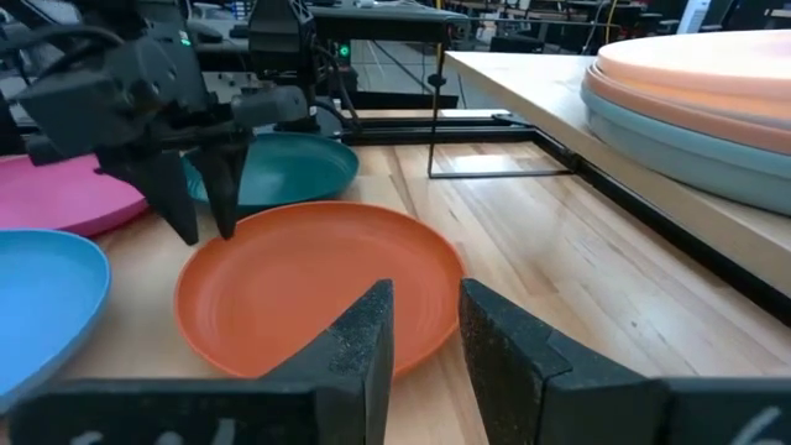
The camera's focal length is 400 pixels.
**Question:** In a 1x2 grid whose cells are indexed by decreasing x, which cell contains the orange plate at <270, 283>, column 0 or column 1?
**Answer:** column 1

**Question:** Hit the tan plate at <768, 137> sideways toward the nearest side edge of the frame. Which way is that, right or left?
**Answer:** right

